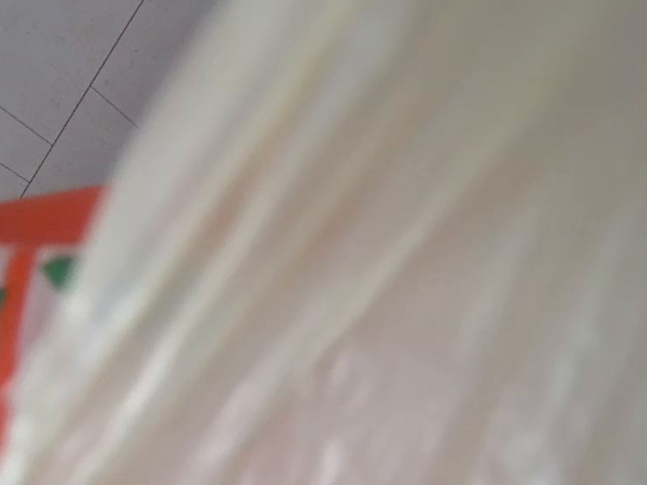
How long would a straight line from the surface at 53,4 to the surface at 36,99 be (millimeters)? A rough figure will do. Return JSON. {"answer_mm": 72}
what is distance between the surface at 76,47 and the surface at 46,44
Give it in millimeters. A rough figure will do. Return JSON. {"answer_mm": 25}
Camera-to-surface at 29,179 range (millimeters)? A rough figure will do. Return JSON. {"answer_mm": 518}
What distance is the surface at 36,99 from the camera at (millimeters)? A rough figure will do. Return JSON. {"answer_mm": 501}
